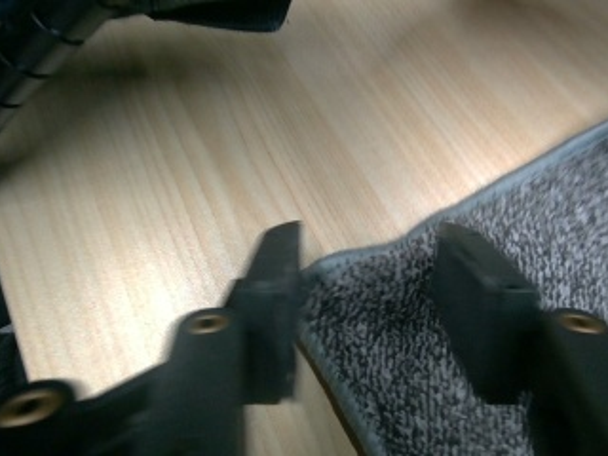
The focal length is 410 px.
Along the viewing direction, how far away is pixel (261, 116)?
14.1 cm
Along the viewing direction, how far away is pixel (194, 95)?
14.5 cm
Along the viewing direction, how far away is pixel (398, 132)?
13.8 cm
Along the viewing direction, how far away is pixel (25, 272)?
12.3 cm
